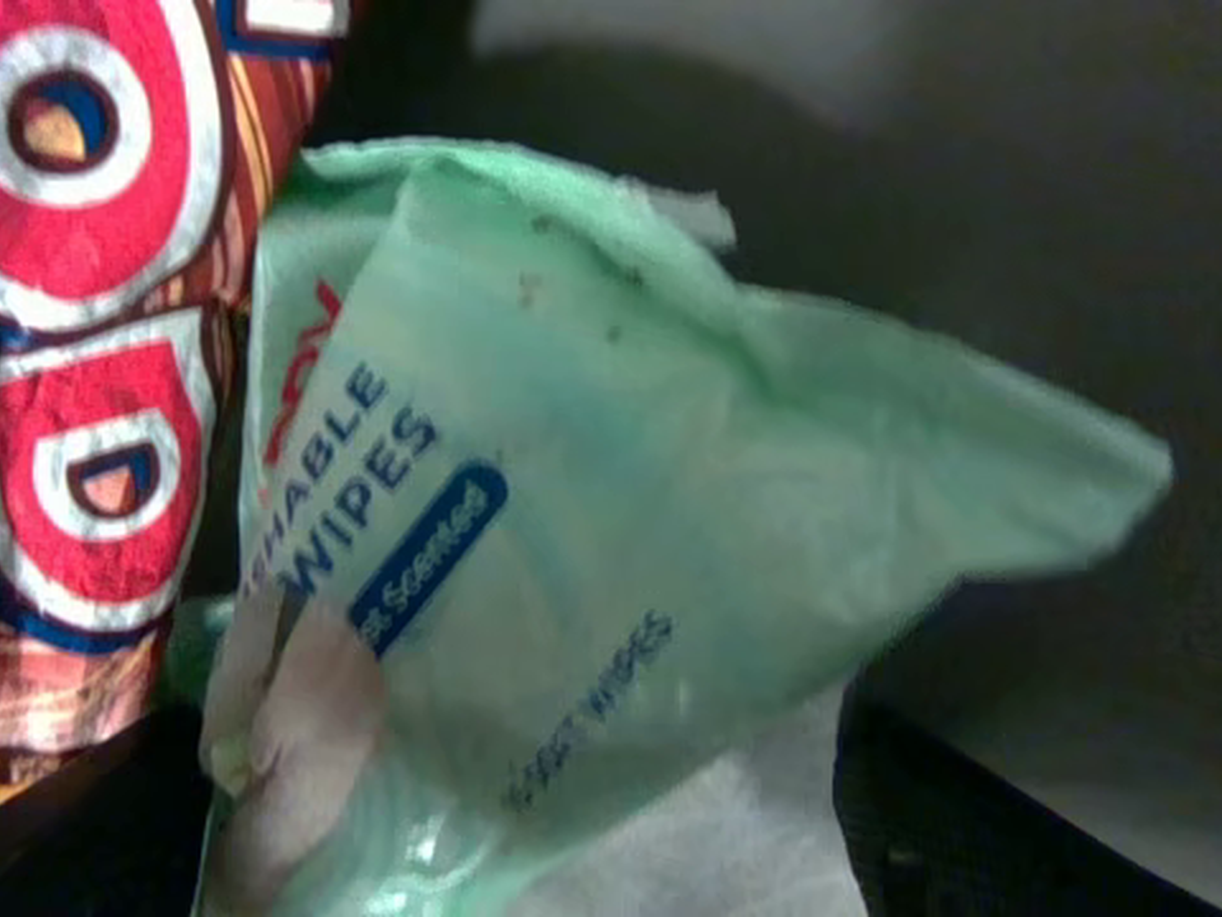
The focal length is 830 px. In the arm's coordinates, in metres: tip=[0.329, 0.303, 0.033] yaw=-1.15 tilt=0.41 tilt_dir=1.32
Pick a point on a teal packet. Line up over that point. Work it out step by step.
Teal packet: pixel (632, 475)
Spot straight below the gripper: (516, 753)
Gap right in the picture ≈ 0.016 m
Gap up in the picture ≈ 0.038 m
Picture right, in the arm's axes = (cos(yaw), sin(yaw)) = (cos(-1.15), sin(-1.15)) = (0.408, -0.913)
Picture up, in the arm's axes = (-sin(yaw), cos(yaw)) = (0.913, 0.408)
Move = gap right × picture right + gap up × picture up = 0.016 × (0.408, -0.913) + 0.038 × (0.913, 0.408) = (0.041, 0.001) m
New position = tip + move = (0.329, 0.303) + (0.041, 0.001) = (0.370, 0.304) m
Distance to move = √(0.041² + 0.001²) = 0.041 m
Lined up already (within 0.02 m)? 0.041 ≥ 0.02, so no
